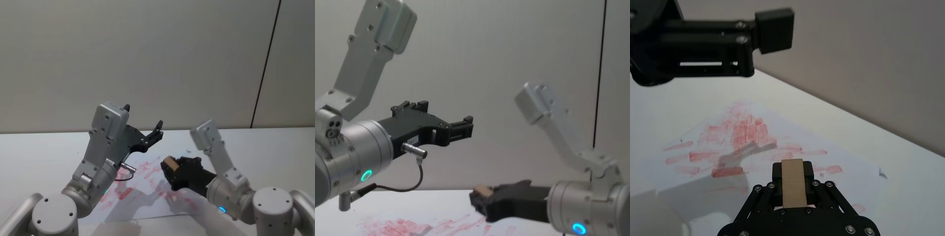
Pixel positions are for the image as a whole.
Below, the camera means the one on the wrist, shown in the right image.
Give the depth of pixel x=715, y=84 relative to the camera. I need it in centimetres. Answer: 42.2 cm from the camera.
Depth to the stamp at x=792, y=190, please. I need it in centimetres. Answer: Estimated at 14.1 cm.
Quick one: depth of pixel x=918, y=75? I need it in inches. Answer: The camera is 11.1 in from pixel x=918, y=75.
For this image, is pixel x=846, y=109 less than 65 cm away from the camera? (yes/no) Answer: yes
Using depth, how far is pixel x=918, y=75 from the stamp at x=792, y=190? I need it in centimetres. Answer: Around 26.4 cm, point to point.
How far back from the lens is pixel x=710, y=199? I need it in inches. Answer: Roughly 9.3 in from the viewpoint.
